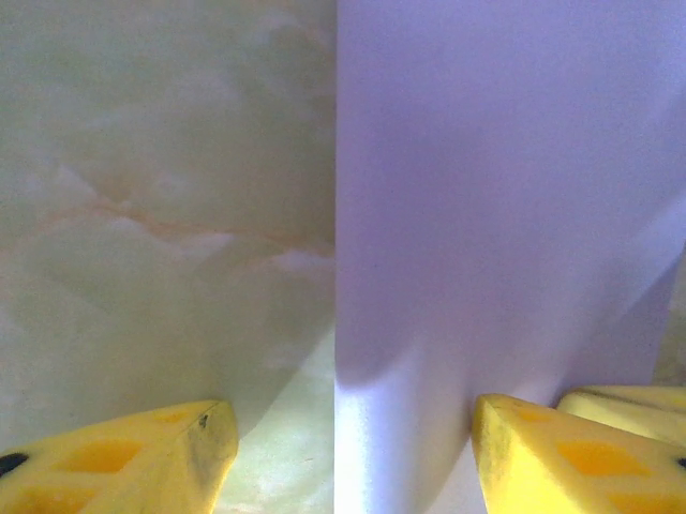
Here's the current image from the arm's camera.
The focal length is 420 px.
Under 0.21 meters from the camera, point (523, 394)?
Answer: yep
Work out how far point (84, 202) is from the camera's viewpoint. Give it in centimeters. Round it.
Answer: 7
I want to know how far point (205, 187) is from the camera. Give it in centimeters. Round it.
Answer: 8
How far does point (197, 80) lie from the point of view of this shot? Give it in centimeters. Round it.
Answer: 7
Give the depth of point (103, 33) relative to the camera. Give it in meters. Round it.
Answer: 0.07
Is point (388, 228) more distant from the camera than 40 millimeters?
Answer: yep
